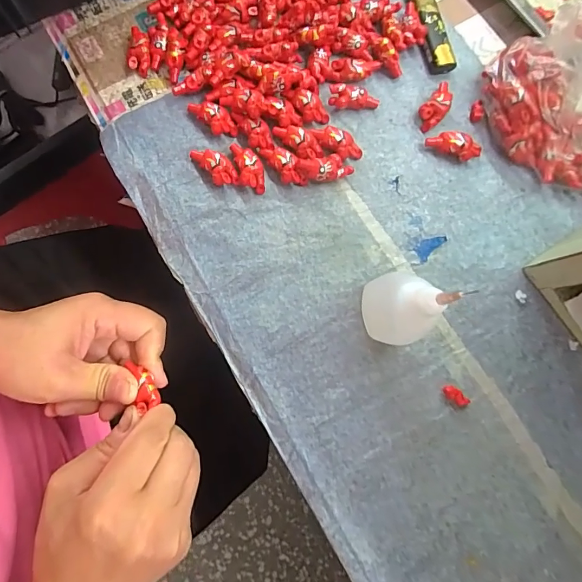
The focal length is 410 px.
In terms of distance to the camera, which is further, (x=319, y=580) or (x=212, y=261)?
(x=319, y=580)

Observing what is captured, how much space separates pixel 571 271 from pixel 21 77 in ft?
2.38

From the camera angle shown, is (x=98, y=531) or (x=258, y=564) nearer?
(x=98, y=531)

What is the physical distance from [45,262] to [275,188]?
0.861ft

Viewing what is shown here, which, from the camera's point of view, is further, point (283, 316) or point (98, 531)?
point (283, 316)

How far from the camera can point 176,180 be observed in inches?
11.61

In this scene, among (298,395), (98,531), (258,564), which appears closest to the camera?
(98,531)

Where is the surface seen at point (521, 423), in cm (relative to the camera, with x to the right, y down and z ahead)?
(15.2, 8.5, 30.8)

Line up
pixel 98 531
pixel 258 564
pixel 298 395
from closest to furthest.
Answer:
pixel 98 531, pixel 298 395, pixel 258 564

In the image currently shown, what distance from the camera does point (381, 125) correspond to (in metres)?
0.32

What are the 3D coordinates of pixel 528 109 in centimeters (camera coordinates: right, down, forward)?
(17.2, -13.7, 30.9)

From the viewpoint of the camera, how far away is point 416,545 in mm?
289

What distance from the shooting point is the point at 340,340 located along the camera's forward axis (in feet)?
0.98

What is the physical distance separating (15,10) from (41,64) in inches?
14.83

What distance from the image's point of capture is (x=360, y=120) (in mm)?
320

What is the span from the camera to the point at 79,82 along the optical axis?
0.30 m

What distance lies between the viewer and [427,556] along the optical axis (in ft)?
0.95

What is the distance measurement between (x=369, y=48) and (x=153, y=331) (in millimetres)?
277

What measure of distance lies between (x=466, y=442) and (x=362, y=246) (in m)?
0.15

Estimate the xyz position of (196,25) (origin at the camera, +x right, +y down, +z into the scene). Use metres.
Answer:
(-0.077, -0.216, 0.299)

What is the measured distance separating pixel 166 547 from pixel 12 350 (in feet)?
0.46

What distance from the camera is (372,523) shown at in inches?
11.36

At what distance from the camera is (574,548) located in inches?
11.98
